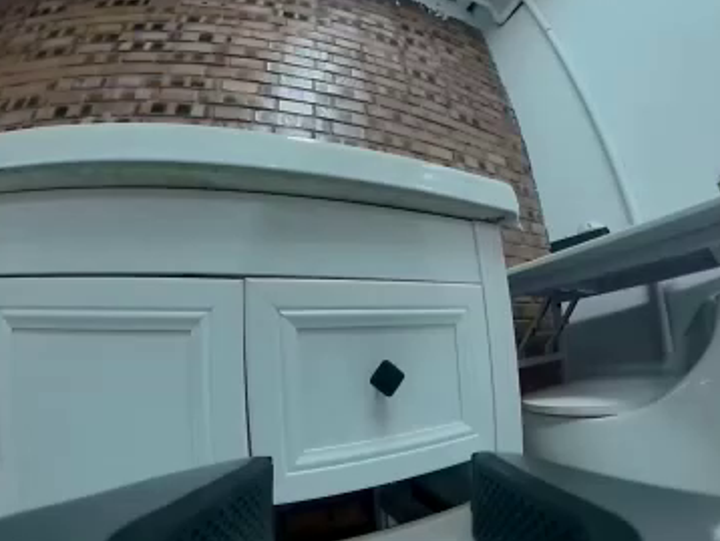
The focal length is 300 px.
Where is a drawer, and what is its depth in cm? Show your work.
Location: (316, 340)
Edges: (363, 281), (375, 484)
Span in the image = √((375 − 363)² + (484 − 281)²) = 203 px
Actual span ≈ 21.8 cm
Depth = focal length × actual span / span in the image = 300 × 21.8 / 203 = 32.2 cm
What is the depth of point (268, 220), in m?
0.29
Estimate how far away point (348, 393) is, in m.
0.30
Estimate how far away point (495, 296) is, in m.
0.39
